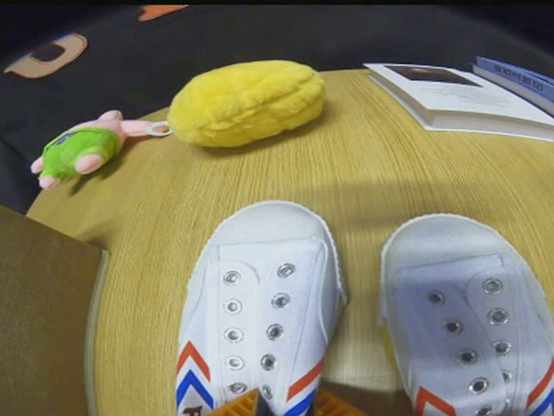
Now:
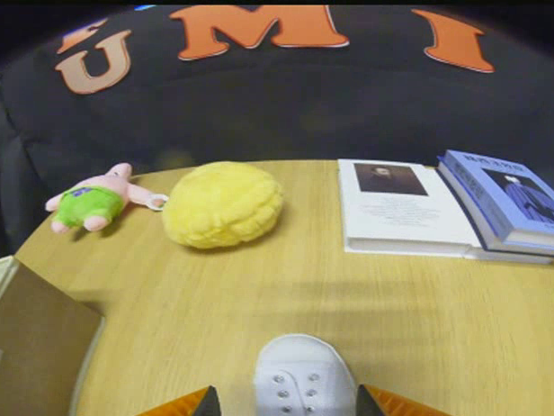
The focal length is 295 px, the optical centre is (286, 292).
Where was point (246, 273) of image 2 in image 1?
[304, 164]
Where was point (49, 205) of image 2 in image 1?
[35, 167]
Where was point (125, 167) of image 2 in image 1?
[114, 113]
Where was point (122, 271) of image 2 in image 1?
[133, 204]
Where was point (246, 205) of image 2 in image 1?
[283, 81]
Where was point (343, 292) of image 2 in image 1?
[446, 173]
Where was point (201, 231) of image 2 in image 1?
[226, 117]
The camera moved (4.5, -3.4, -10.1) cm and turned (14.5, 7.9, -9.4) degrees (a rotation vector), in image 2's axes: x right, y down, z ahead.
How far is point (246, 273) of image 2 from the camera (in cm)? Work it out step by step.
Match in image 1: (304, 164)
Lens distortion: too large to triangulate
Depth by eye ≈ 34.9 cm
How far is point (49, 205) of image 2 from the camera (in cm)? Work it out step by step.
Match in image 1: (35, 167)
Lens distortion: too large to triangulate
Depth by eye ≈ 39.0 cm
